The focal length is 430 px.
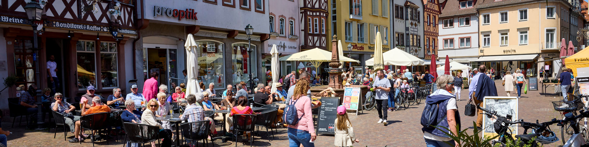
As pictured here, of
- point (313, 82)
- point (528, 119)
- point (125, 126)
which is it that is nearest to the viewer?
point (125, 126)

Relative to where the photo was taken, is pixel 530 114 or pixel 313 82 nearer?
pixel 530 114

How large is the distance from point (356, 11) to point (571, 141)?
93.2 feet

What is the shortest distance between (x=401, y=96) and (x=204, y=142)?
878cm

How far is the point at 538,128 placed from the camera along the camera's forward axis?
5.47m

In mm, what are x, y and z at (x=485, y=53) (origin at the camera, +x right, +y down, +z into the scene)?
(21034, -2176, 47531)

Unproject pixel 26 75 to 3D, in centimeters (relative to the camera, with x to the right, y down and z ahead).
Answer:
(-808, 7, 1305)

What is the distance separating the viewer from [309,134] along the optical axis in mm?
5766

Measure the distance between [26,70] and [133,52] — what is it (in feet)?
13.0

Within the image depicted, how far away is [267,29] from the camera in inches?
889

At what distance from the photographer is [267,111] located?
9.87 m

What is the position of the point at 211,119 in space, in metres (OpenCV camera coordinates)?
(-1.68, 0.94, 8.75)

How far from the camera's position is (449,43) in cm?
5047

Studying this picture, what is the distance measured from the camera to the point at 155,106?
7.93 meters

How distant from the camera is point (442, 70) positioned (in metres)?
31.1

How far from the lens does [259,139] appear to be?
31.1ft

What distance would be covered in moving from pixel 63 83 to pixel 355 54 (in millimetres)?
23757

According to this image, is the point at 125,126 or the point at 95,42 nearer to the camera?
the point at 125,126

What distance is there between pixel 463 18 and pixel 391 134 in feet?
143

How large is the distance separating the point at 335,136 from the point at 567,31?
165ft

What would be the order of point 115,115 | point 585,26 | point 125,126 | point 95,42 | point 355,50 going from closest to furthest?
point 125,126 → point 115,115 → point 95,42 → point 355,50 → point 585,26

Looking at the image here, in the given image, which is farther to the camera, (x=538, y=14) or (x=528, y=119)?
(x=538, y=14)

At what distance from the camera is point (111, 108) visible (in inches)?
420
